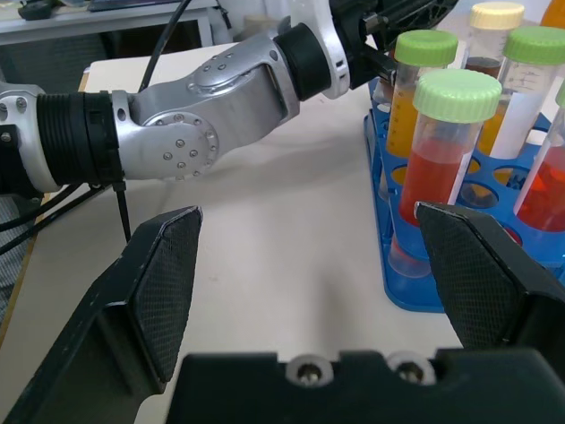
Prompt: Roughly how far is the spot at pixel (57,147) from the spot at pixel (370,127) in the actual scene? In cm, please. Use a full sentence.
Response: The actual distance between the spot at pixel (57,147) and the spot at pixel (370,127) is close to 23.2 cm.

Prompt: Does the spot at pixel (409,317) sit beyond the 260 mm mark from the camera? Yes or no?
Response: No

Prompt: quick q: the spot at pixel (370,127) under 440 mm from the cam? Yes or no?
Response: Yes

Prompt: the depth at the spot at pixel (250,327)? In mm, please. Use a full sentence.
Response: The spot at pixel (250,327) lies at roughly 192 mm from the camera.

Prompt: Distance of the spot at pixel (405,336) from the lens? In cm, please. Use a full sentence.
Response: From the viewpoint of this photo, the spot at pixel (405,336) is 18.3 cm away.

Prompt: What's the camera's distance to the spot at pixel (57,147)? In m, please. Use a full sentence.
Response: The spot at pixel (57,147) is at a depth of 0.195 m.

